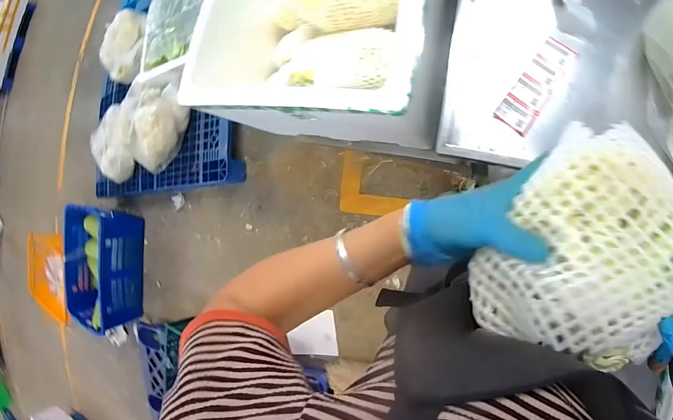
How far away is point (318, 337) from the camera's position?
1.527m

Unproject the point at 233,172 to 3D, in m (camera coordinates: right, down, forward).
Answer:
(-0.471, -0.169, 1.654)

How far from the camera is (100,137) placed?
5.215 feet

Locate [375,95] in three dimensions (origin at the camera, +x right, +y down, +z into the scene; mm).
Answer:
(51, -164, 521)

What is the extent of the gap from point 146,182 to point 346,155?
1.043 meters

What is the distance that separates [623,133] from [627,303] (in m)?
0.151

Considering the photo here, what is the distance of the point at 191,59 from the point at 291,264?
508mm

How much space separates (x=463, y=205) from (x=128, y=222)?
2.008 meters

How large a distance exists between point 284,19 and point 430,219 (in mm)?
696

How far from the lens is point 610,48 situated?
23.44 inches

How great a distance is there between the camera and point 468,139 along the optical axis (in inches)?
25.09

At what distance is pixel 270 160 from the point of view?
1.704m

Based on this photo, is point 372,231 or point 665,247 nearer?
point 665,247

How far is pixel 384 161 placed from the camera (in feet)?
4.896

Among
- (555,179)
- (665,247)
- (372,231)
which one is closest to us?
(665,247)

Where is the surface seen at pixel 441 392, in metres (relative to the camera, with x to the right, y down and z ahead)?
(0.058, 0.106, 0.193)

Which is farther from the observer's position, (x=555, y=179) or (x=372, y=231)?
(x=372, y=231)

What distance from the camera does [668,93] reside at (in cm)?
44.6

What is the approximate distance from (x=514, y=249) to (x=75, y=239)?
2314 mm

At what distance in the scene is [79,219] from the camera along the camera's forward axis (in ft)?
5.766

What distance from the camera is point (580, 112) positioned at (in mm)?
581

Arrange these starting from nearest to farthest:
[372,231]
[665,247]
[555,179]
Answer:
[665,247], [555,179], [372,231]
